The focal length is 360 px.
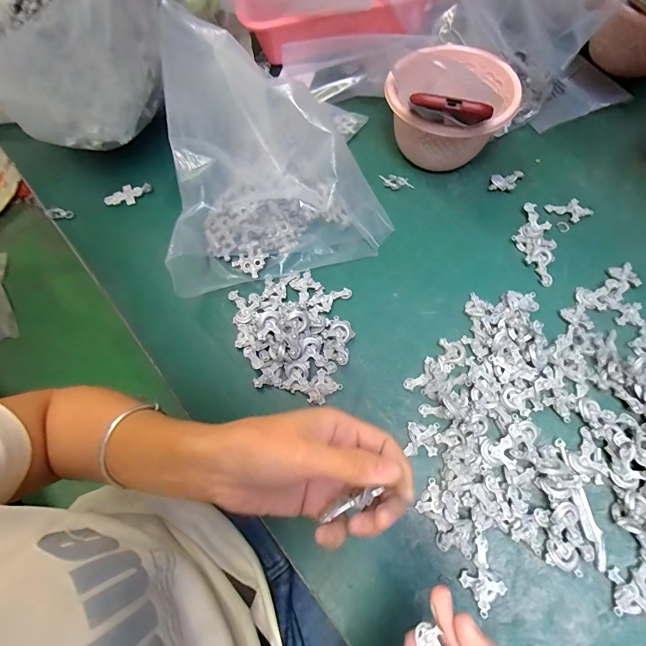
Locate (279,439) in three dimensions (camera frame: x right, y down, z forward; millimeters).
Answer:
(-24, 65, 204)

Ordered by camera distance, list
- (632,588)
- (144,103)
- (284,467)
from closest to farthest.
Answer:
(284,467) → (632,588) → (144,103)

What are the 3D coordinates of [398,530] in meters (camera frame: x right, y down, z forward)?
(0.064, 0.175, 0.307)

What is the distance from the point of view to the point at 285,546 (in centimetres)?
30.1

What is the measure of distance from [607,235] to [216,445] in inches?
18.78

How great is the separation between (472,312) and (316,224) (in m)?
0.204

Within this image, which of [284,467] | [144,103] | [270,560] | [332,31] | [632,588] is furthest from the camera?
[332,31]

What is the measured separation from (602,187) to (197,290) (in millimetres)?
514

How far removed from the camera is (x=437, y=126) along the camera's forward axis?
38.6 cm

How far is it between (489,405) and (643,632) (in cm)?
18.7

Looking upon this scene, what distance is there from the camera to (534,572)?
0.951 ft

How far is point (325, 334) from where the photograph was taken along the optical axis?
0.361 m

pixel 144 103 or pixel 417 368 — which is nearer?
pixel 417 368

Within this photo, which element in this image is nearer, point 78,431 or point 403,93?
point 78,431

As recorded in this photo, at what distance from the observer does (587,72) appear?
51.0 cm

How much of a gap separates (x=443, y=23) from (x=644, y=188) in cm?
34.0

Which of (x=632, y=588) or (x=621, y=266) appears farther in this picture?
(x=621, y=266)

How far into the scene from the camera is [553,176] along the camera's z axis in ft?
1.481

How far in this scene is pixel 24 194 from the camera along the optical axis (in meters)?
1.471

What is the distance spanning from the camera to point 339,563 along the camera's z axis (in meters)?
0.300

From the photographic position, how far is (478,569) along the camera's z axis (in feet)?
0.944

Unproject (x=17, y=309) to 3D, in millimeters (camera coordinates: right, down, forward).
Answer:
(-1101, -51, 1302)

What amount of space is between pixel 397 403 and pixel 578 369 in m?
0.180
